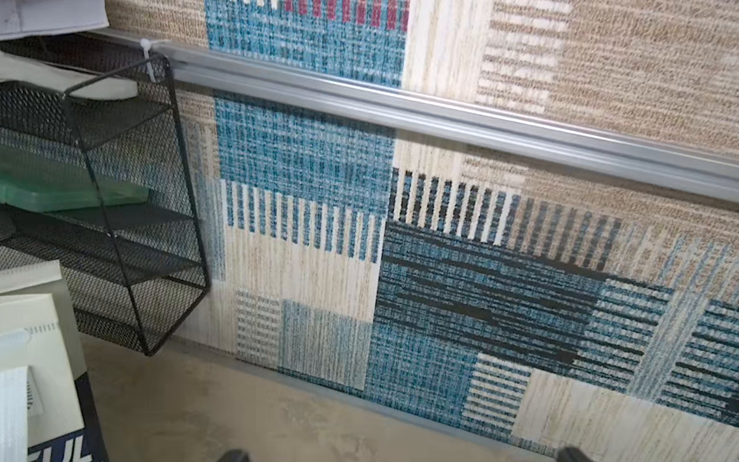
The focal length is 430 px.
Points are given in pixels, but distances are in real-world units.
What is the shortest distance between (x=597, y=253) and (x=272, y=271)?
15.76 inches

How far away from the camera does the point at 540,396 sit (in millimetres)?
536

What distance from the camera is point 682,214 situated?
398mm

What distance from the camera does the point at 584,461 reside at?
0.274 feet

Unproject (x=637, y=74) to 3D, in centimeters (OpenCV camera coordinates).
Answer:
(23.6, -12.8, 35.9)

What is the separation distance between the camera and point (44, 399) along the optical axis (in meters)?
0.290

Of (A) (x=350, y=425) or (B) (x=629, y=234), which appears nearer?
(B) (x=629, y=234)

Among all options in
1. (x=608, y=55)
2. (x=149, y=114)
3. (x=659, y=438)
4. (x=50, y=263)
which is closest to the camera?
(x=50, y=263)

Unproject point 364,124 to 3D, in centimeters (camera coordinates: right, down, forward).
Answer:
(-0.3, -10.6, 46.3)

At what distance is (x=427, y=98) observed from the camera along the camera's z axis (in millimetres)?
404

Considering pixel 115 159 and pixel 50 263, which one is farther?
pixel 115 159

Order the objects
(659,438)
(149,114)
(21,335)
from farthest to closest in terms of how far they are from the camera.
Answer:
(659,438) > (149,114) > (21,335)

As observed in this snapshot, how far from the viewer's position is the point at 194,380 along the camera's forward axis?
599 mm

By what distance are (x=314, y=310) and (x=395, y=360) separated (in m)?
0.127

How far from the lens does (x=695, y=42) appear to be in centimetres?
33.5

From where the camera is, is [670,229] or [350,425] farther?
[350,425]

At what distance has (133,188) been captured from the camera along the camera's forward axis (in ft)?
1.812

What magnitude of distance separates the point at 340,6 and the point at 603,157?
0.907 feet

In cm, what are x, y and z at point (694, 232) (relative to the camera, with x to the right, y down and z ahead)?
(32.3, 0.1, 40.1)

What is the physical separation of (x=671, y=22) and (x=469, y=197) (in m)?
0.226

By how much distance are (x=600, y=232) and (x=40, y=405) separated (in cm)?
48.4

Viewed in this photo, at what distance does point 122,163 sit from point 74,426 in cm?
36.3

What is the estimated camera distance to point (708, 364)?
0.450 metres
